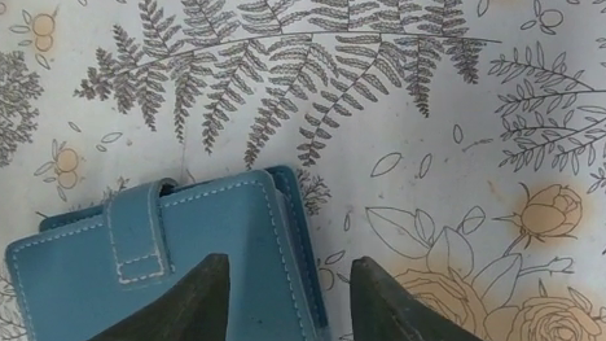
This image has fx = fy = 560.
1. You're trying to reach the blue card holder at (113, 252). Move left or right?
left
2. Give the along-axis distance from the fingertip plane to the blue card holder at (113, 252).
2.7 cm
